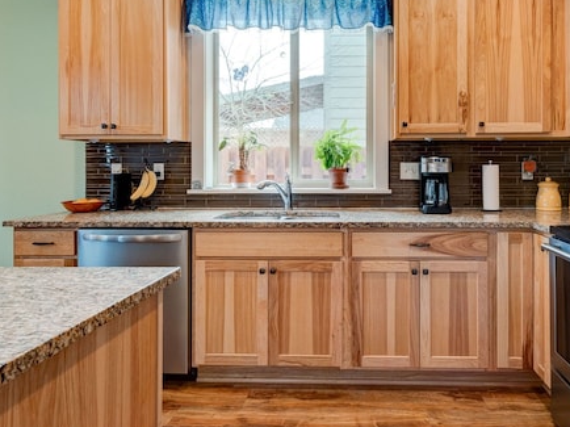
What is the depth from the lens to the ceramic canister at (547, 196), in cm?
273.2
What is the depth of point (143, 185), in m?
2.912
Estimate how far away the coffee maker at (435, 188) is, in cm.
268.8
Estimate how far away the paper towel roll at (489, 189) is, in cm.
275.8
